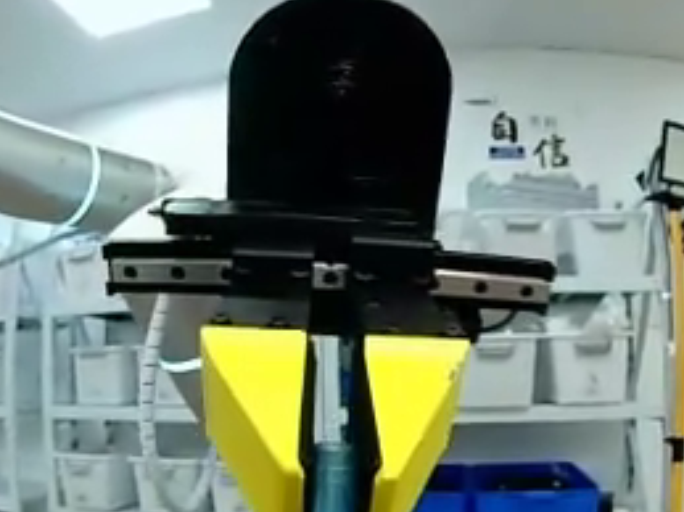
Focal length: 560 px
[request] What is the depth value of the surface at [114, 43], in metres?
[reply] 2.473 m
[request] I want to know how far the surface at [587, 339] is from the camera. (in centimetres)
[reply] 161.2 cm
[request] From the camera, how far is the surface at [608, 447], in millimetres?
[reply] 2046 mm
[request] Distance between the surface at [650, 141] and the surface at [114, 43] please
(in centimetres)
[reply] 258.5 cm
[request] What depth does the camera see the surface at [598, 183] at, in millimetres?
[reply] 2318 mm
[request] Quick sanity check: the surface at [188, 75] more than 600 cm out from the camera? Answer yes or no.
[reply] no
